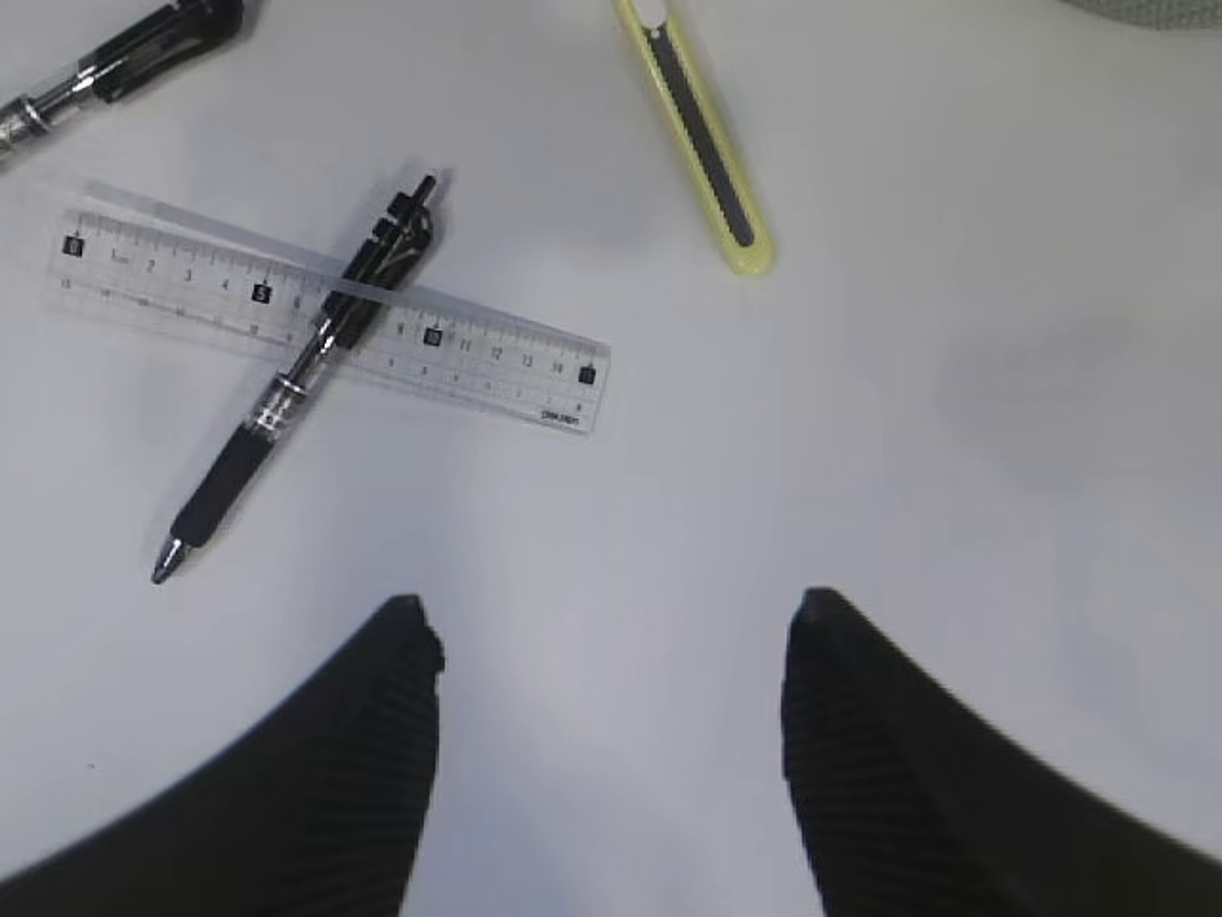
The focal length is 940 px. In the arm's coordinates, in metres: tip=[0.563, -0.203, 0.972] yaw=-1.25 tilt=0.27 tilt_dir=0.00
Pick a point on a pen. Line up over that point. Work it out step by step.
Pen: at (58, 104)
Where the gripper would land: (545, 406)
Gap right in the image ≈ -0.139 m
Gap up in the image ≈ 0.089 m
Image right, in the arm's axes = (cos(yaw), sin(yaw)) = (cos(-1.25), sin(-1.25)) = (0.315, -0.949)
Image up, in the arm's axes = (-sin(yaw), cos(yaw)) = (0.949, 0.315)
Move = gap right × image right + gap up × image up = -0.139 × (0.315, -0.949) + 0.089 × (0.949, 0.315) = (0.041, 0.160) m
Goal = tip + move = (0.563, -0.203) + (0.041, 0.160) = (0.604, -0.043) m
Length of the move = √(0.041² + 0.160²) = 0.165 m
Already lined up (within 0.02 m)? 0.165 ≥ 0.02, so no
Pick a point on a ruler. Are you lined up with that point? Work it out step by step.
Ruler: at (128, 272)
Where the gripper would land: (545, 406)
Gap right in the image ≈ -0.118 m
Gap up in the image ≈ 0.042 m
Image right, in the arm's axes = (cos(yaw), sin(yaw)) = (cos(-1.25), sin(-1.25)) = (0.315, -0.949)
Image up, in the arm's axes = (-sin(yaw), cos(yaw)) = (0.949, 0.315)
Move = gap right × image right + gap up × image up = -0.118 × (0.315, -0.949) + 0.042 × (0.949, 0.315) = (0.003, 0.125) m
Goal = tip + move = (0.563, -0.203) + (0.003, 0.125) = (0.566, -0.078) m
Length of the move = √(0.003² + 0.125²) = 0.125 m
Lined up (within 0.02 m)? 0.125 ≥ 0.02, so no
